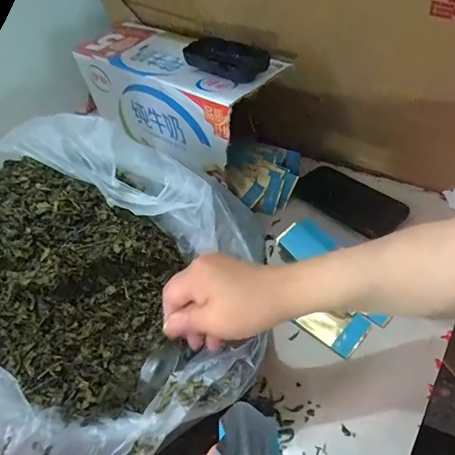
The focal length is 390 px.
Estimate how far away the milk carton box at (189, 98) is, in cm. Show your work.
Endpoints: (74, 51), (290, 65)
Actual span: about 32.8 cm
Span in the image = sqrt((290 - 74)^2 + (65 - 51)^2) = 216 px
Distance = focal length * actual span / span in the image = 390 * 32.8 / 216 = 59.2 cm
